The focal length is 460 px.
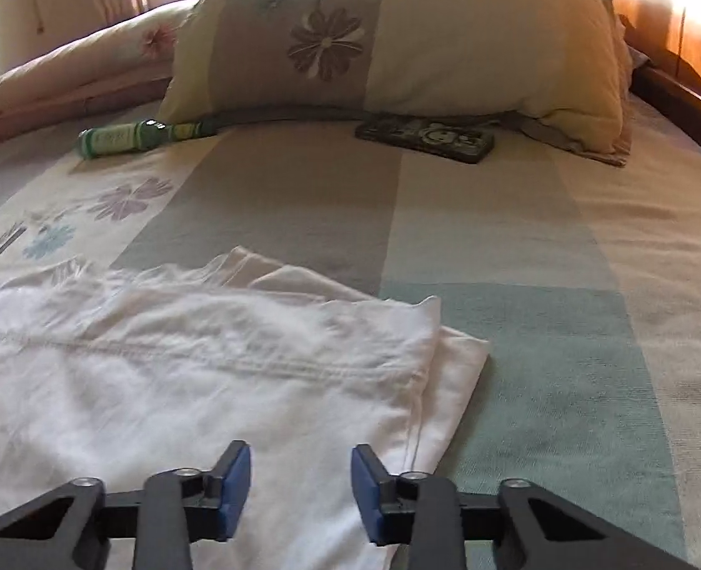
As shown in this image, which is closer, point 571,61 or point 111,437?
point 111,437

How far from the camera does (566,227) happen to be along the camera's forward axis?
1.223 ft

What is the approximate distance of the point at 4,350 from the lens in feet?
0.986

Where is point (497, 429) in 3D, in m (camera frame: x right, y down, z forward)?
(0.076, 0.071, 0.220)

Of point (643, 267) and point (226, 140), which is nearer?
point (643, 267)

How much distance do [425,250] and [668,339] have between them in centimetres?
19.2

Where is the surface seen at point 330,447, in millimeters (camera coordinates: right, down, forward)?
(-9, 81, 223)

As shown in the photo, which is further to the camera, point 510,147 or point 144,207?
point 510,147

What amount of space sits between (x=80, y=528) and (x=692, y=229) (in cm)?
50.0

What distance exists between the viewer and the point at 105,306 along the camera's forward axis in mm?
328

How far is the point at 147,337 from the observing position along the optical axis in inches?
11.67

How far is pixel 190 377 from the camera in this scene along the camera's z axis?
265 millimetres

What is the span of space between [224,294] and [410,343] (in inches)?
5.58

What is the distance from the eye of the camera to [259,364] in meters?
0.268

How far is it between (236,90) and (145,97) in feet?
1.382

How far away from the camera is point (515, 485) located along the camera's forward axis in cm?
8.7

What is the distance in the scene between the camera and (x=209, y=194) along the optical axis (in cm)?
47.1
